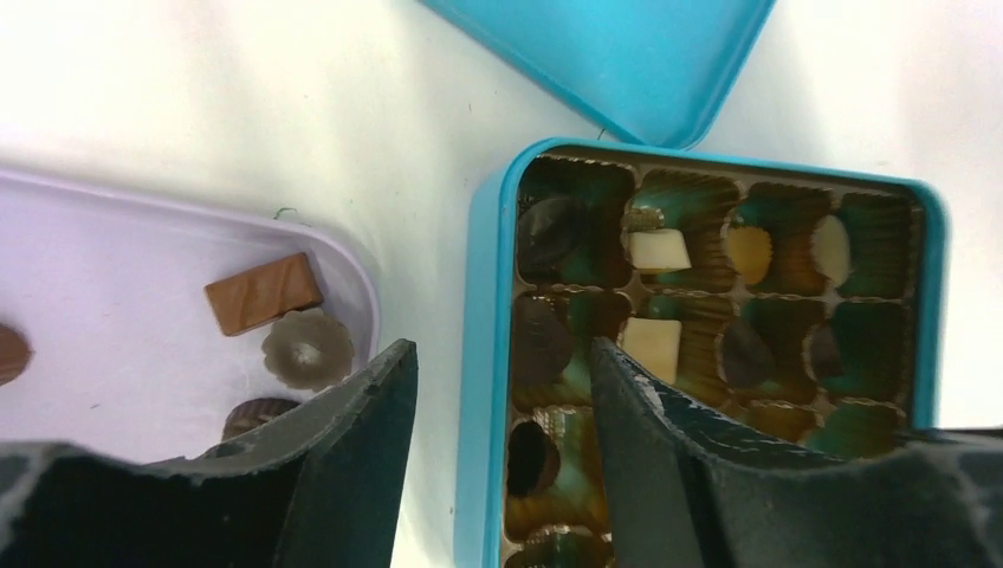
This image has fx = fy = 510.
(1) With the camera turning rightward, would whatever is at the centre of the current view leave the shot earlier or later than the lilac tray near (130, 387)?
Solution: later
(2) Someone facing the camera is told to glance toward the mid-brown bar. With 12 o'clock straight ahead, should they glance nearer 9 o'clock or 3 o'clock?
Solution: 3 o'clock
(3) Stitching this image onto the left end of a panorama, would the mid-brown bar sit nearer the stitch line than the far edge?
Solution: no
